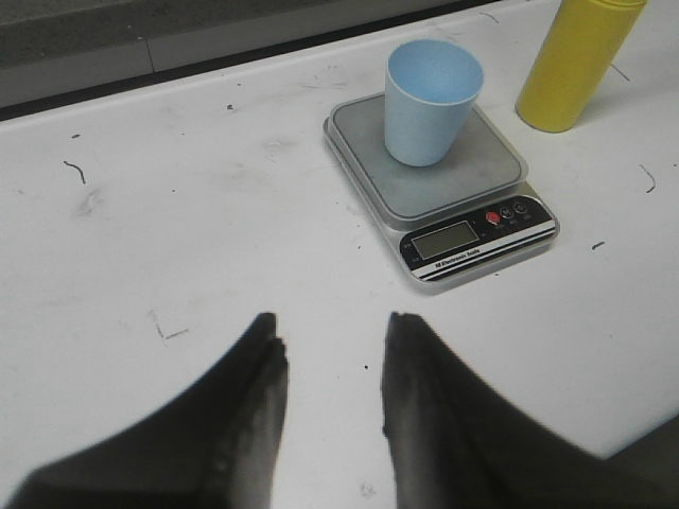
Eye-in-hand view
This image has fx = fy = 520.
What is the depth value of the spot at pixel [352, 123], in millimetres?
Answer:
about 477 millimeters
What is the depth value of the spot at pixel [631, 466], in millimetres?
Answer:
about 359 millimeters
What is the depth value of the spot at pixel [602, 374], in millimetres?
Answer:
about 395 millimeters
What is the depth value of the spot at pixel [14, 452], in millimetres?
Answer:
about 337 millimeters
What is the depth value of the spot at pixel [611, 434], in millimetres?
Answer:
about 370 millimeters
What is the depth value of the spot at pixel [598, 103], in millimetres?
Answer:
about 575 millimeters
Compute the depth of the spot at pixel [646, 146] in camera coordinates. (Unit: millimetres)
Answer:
about 540 millimeters
